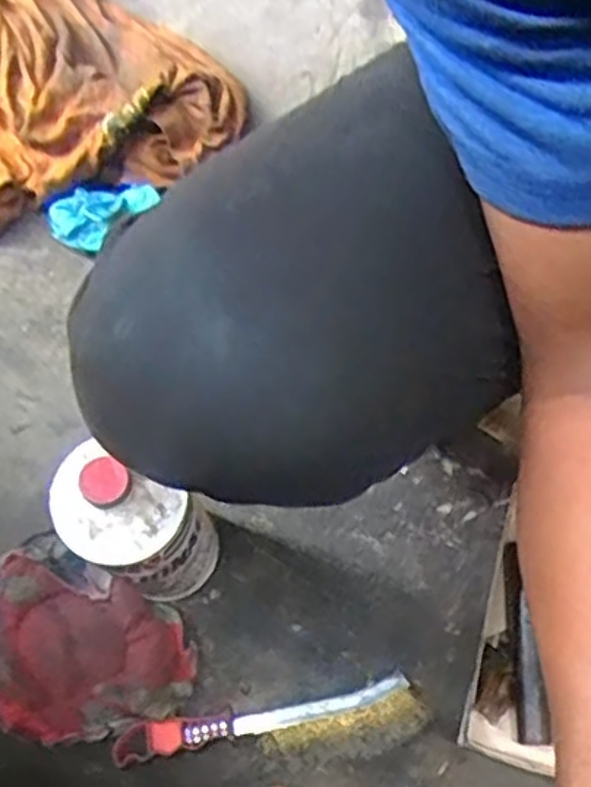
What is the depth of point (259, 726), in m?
0.668
